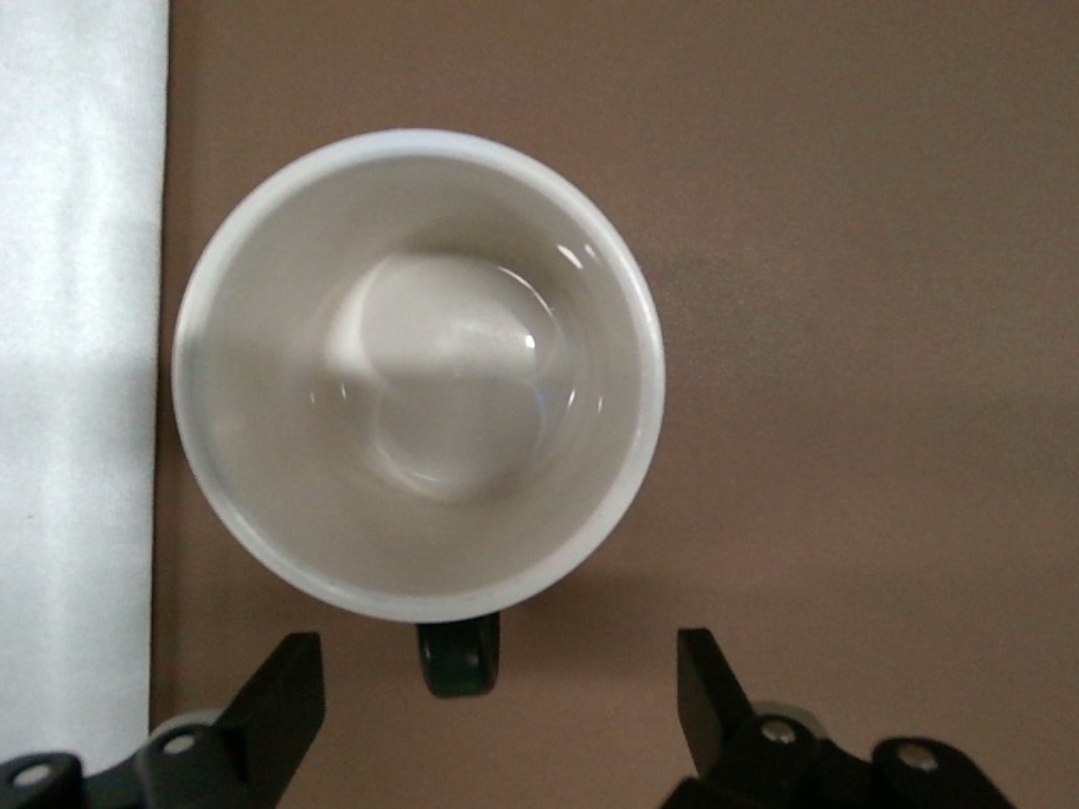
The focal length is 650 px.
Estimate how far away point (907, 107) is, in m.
0.210
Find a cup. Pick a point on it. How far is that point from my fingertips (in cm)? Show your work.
Where the fingertips would meet: pixel (500, 644), depth ≈ 16.4 cm
Cup: pixel (417, 358), depth ≈ 21.0 cm
Ahead = object depth − fingertip depth = 21.0 − 16.4 = 4.6 cm
Right of the fingertips ≈ -3.0 cm
Down from the fingertips ≈ -7.6 cm
Straight-line distance = √(ahead² + right² + down²) = √(4.6² + (-3.0)² + (-7.6)²) = 9.4 cm
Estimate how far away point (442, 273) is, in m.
0.207
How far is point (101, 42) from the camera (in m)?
0.198
